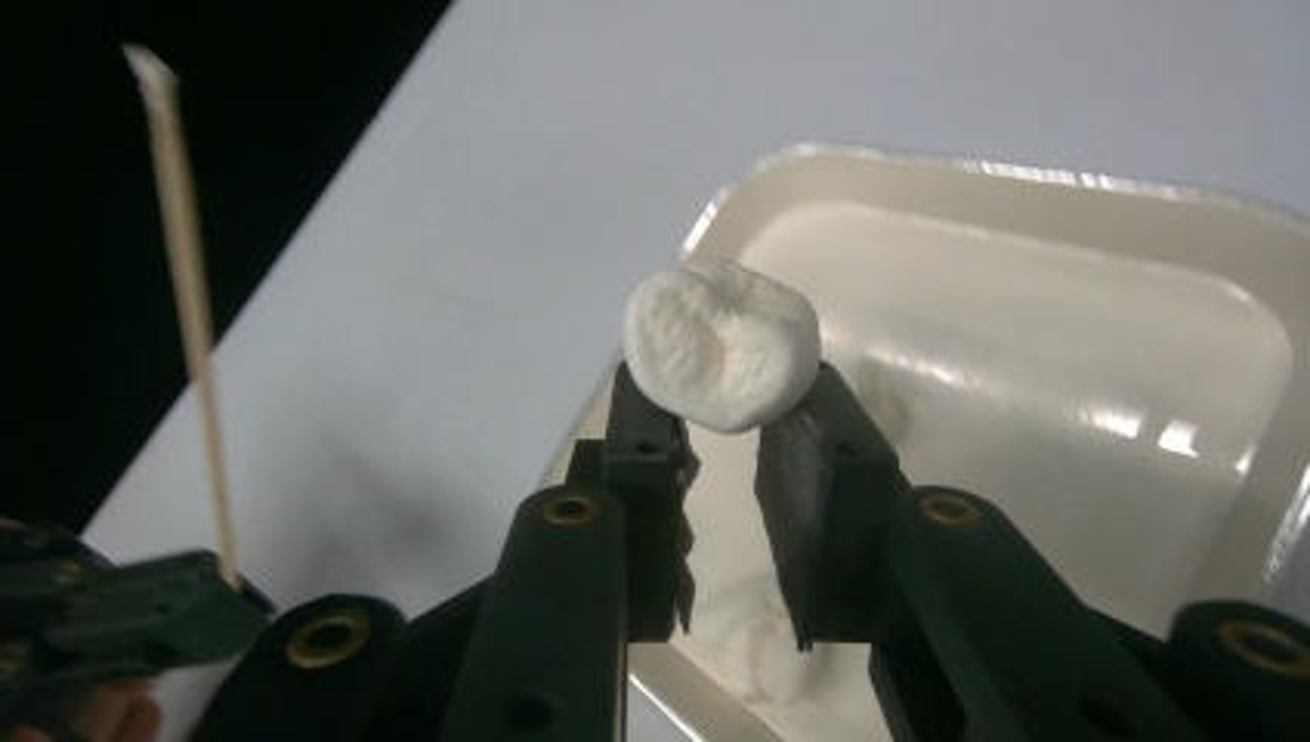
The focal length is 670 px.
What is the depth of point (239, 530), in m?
0.32
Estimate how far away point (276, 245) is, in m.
0.56
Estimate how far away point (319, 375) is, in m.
0.33
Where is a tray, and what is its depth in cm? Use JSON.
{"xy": [993, 193], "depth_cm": 16.6}
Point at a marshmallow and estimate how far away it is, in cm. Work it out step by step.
Pixel: (718, 363)
Endpoints: (685, 419), (752, 273)
Apparent size = sqrt((752 - 685)**2 + (419 - 273)**2) = 161 px
True size ~ 2.2 cm
Depth = focal length * true size / apparent size = 670 * 2.2 / 161 = 9.2 cm
